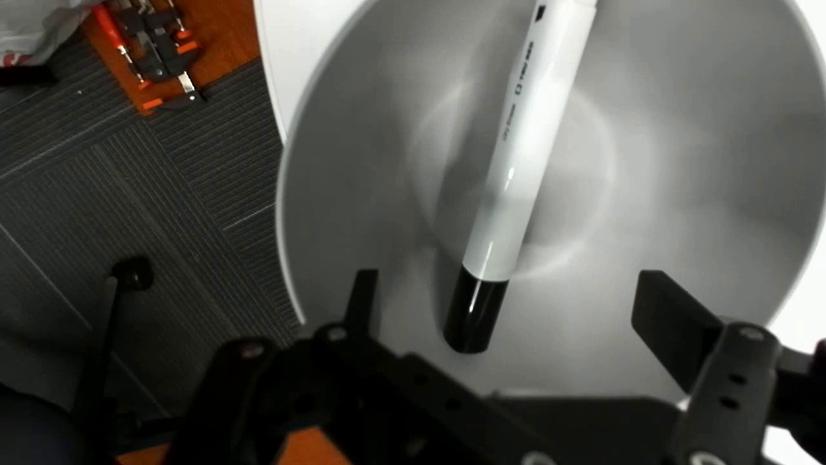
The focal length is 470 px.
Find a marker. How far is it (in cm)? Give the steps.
Position in the image: (526, 142)
Endpoints: (491, 164), (541, 180)
Apparent size = √((541 − 491)² + (180 − 164)²) = 52 px
Real size ≈ 1.9 cm
Distance from the camera = focal length × real size ÷ apparent size = 470 × 1.9 ÷ 52 = 17.2 cm
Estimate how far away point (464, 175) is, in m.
0.20
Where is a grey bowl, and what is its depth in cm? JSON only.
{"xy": [361, 161], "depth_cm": 16.6}
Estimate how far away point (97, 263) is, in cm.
96.1
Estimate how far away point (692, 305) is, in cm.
13.1
